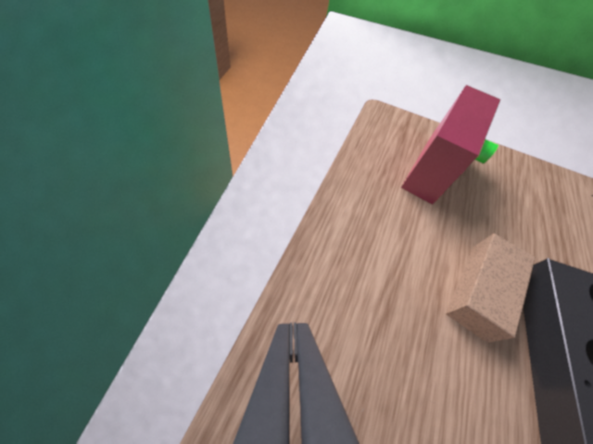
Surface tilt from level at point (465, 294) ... 90 degrees
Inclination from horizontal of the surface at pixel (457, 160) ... 90 degrees
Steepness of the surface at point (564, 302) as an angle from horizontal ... 0 degrees
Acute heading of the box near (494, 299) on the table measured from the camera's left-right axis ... 53 degrees
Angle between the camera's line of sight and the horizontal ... 58 degrees
